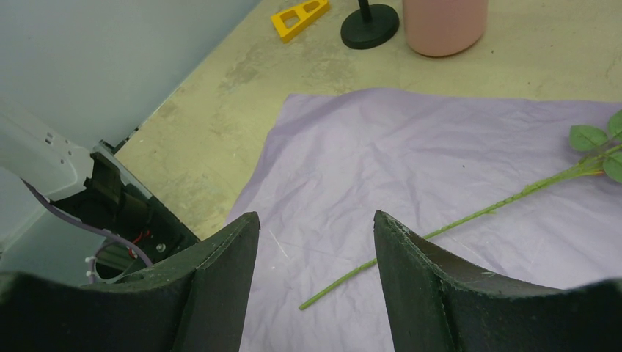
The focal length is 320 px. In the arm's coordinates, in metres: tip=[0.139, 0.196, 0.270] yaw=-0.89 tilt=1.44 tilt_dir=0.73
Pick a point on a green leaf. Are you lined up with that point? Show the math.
Green leaf: at (588, 137)
Spot straight below the gripper: (394, 332)
Offset right in the image ~ 0.239 m
Offset up in the image ~ 0.169 m
Image right, in the arm's axes = (cos(yaw), sin(yaw)) = (cos(-0.89), sin(-0.89)) = (0.629, -0.777)
Image up, in the arm's axes = (-sin(yaw), cos(yaw)) = (0.777, 0.629)
Move = offset right * image right + offset up * image up = 0.239 * (0.629, -0.777) + 0.169 * (0.777, 0.629) = (0.282, -0.079) m
Goal = tip + move = (0.139, 0.196) + (0.282, -0.079) = (0.421, 0.117) m
Length of the move = sqrt(0.282**2 + (-0.079)**2) = 0.293 m
Lined up (within 0.02 m)? 0.293 >= 0.02, so no
